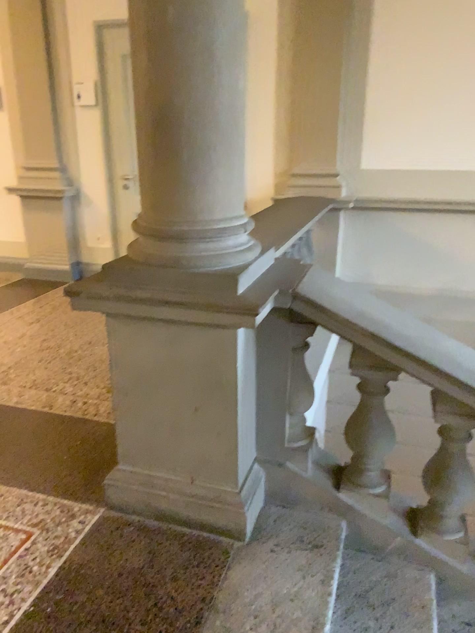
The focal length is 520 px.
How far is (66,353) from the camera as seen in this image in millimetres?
3414

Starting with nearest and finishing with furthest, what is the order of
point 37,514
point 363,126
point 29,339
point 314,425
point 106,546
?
point 106,546 → point 37,514 → point 314,425 → point 29,339 → point 363,126

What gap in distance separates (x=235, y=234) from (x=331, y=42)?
2843mm

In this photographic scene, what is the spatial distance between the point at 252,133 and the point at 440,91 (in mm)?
1428

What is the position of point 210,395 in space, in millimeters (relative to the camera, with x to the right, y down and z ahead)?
(-89, 294, 1788)

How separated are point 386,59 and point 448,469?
3.14 meters

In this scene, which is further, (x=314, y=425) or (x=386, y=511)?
(x=314, y=425)

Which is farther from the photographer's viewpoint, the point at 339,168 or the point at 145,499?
the point at 339,168

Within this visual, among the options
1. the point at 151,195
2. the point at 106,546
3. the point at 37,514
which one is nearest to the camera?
the point at 151,195

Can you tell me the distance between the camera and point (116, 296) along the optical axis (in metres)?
1.67

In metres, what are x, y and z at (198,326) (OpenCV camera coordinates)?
(-0.12, 0.05, 1.69)

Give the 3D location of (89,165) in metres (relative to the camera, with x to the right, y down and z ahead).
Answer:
(-1.35, -1.32, 4.81)

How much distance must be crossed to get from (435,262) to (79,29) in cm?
356

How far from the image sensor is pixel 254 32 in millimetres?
4031

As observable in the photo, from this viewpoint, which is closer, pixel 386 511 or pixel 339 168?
pixel 386 511

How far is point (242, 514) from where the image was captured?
1866 millimetres

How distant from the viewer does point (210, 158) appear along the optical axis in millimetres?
1638

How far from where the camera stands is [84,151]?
15.7 feet

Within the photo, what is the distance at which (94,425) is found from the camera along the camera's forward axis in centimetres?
260

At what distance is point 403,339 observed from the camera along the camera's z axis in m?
1.72

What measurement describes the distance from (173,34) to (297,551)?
1.70 metres

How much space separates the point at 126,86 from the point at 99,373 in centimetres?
265

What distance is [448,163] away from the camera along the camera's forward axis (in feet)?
13.0
